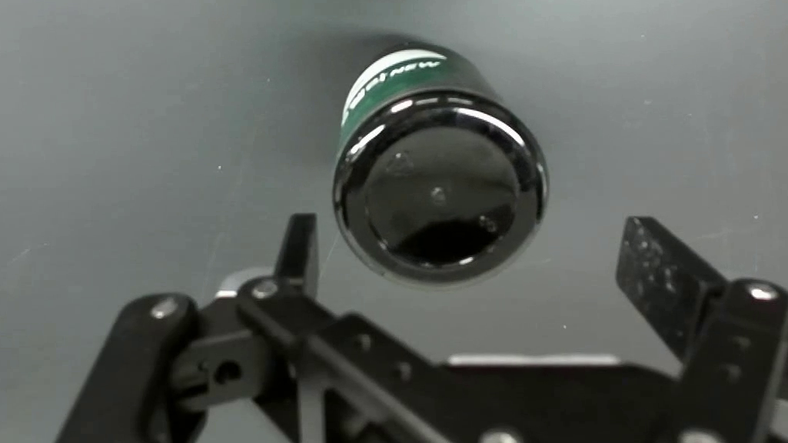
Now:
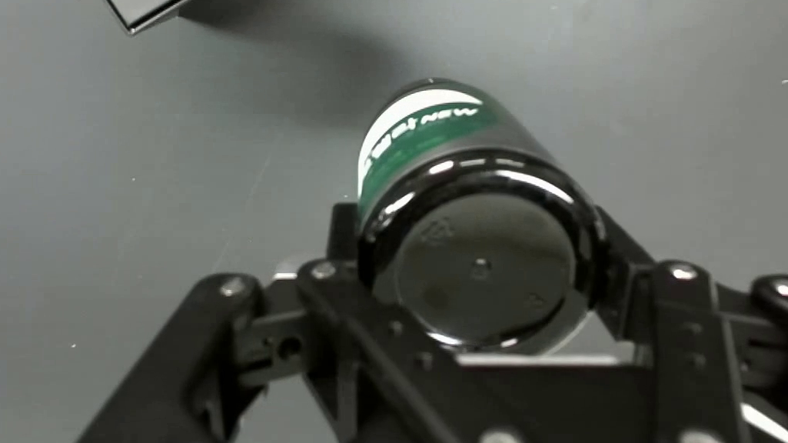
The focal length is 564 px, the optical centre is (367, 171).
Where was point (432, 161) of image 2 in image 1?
moved
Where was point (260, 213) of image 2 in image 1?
hidden
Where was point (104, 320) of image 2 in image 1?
hidden
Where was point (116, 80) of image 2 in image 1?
[190, 43]
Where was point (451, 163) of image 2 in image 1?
moved
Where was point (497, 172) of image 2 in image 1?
moved
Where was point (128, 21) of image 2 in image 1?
out of view
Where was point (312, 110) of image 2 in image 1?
hidden
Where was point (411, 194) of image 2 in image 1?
moved
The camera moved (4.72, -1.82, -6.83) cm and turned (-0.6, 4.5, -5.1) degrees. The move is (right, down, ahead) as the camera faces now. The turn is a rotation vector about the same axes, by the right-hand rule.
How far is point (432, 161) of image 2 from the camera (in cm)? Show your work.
Same point in image 1: it moved, so can't triangulate
Depth by eye ~ 14.1 cm
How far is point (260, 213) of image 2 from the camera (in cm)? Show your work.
Same point in image 1: hidden, so can't triangulate
Depth by eye ~ 35.9 cm
